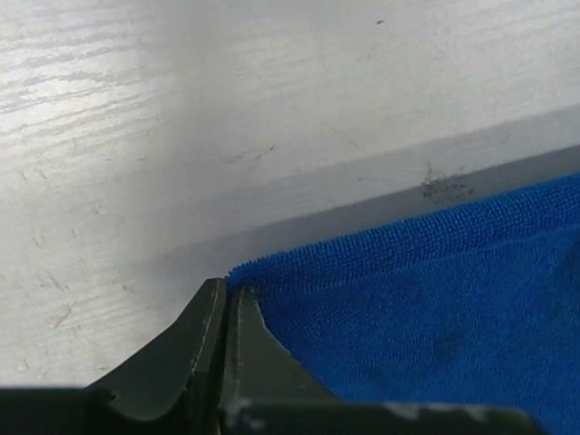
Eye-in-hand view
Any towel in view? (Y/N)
Y.
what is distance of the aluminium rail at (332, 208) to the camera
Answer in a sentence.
This photo doesn't show any aluminium rail.
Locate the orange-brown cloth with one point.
I can't see the orange-brown cloth here.
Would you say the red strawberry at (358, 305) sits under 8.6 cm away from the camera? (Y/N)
No red strawberry in view, so I can't say.
